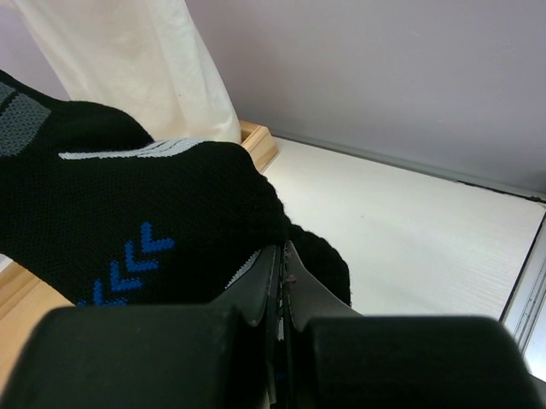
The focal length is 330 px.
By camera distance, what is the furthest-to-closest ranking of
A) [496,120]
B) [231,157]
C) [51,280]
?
[496,120]
[231,157]
[51,280]

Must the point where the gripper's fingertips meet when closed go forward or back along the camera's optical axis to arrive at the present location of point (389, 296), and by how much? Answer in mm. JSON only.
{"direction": "forward", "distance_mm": 166}

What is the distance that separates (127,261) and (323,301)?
0.238 feet

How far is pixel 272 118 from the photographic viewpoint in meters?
0.581

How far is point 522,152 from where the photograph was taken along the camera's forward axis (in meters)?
0.343

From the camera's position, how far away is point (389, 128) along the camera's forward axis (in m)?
0.430

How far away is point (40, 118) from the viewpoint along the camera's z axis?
12.9cm

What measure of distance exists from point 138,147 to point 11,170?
4.4cm

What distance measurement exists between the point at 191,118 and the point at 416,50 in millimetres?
265

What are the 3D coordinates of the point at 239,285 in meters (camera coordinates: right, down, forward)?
(-0.011, 0.023, 0.095)

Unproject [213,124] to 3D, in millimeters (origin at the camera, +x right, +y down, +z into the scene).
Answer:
(-82, -103, 427)

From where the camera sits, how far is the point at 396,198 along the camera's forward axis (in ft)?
1.246

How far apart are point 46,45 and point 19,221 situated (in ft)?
1.350

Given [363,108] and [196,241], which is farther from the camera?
[363,108]

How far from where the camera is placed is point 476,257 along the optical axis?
0.308m

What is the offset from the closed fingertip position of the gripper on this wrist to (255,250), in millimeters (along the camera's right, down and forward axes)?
(-10, -1, -14)

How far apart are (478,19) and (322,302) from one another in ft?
1.023

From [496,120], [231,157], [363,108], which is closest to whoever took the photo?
[231,157]

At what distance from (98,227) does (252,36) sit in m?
0.419

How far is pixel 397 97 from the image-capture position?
38.7 cm

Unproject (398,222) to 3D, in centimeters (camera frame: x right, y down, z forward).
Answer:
(13.1, 1.9, 36.0)

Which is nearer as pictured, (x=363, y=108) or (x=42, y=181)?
(x=42, y=181)

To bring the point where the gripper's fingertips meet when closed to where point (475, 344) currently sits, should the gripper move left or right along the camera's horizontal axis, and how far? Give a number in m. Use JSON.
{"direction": "right", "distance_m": 0.018}

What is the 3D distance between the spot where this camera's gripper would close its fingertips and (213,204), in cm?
3.8

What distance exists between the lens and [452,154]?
0.397m

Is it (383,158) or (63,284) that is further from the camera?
(383,158)

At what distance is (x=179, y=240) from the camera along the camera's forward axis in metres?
0.120
